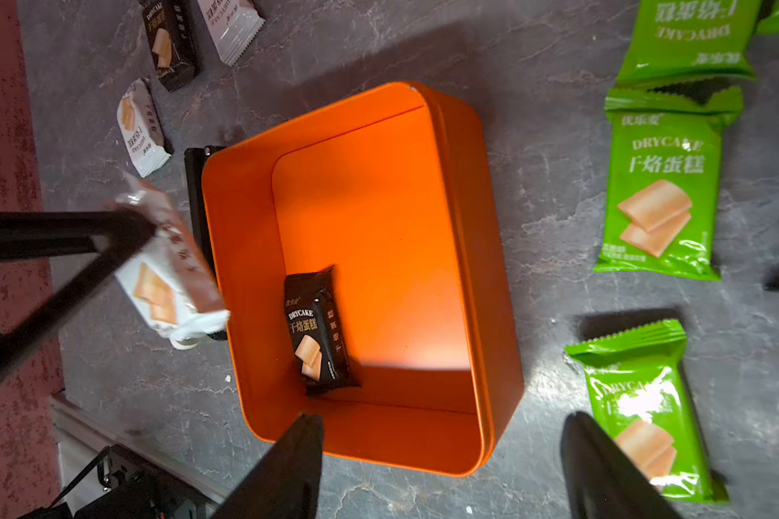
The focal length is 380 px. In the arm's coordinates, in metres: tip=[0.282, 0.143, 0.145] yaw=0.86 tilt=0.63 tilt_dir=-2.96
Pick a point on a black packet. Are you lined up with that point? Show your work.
Black packet: at (167, 25)
Going straight down, the gripper lands at: (558, 300)
Gap right in the picture ≈ -0.338 m
Gap up in the picture ≈ 0.190 m
Picture right, in the arm's axes = (cos(yaw), sin(yaw)) = (cos(0.86), sin(0.86)) = (0.652, 0.758)
Picture up, in the arm's axes = (-sin(yaw), cos(yaw)) = (-0.758, 0.652)
Move = gap right × picture right + gap up × picture up = -0.338 × (0.652, 0.758) + 0.190 × (-0.758, 0.652) = (-0.364, -0.132) m
New position = tip + move = (0.282, 0.143) + (-0.364, -0.132) = (-0.082, 0.011) m
Length of the move = √((-0.364)² + (-0.132)²) = 0.387 m
Lined up (within 0.02 m)? 0.387 ≥ 0.02, so no
